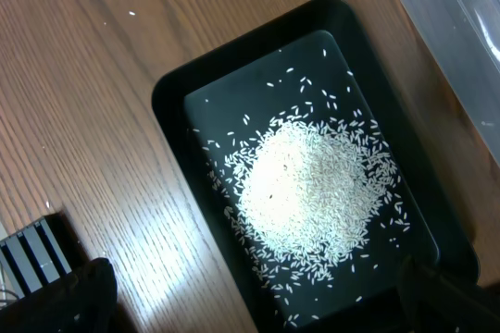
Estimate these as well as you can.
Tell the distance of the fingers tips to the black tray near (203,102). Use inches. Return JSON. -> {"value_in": 8.7}
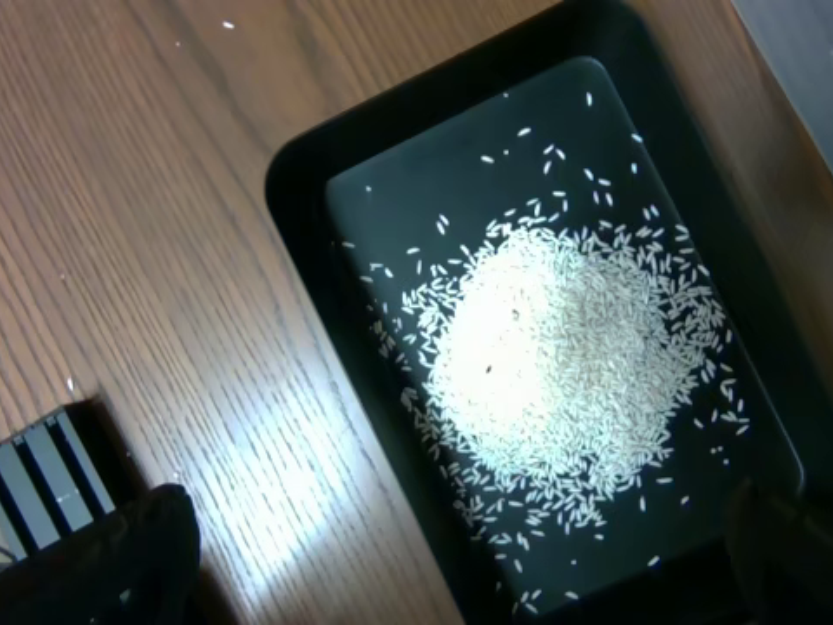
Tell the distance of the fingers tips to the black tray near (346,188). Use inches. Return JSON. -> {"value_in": 8.8}
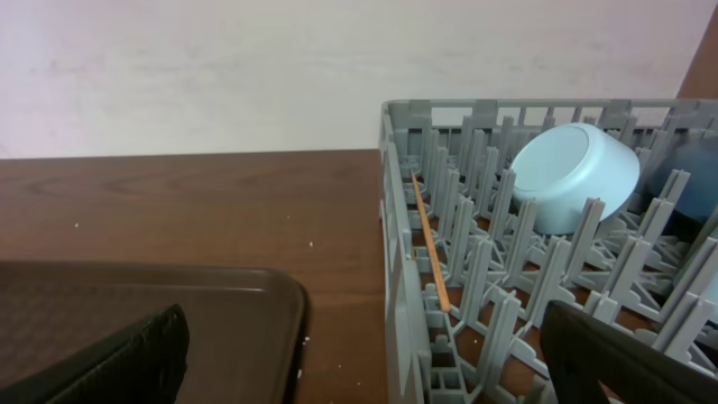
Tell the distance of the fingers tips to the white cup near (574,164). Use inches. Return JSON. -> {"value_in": 12.2}
